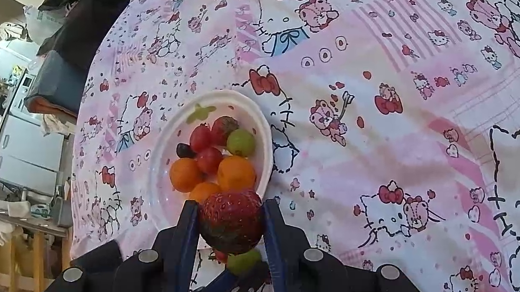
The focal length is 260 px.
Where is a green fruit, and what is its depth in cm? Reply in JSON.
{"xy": [240, 142], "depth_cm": 27.8}
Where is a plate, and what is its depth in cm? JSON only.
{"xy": [165, 202], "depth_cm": 33.8}
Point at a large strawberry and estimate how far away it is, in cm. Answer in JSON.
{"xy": [230, 217], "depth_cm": 10.9}
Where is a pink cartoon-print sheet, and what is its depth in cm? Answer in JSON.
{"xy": [393, 13], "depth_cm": 20.1}
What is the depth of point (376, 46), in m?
0.208
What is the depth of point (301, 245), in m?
0.085
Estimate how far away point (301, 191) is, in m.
0.228
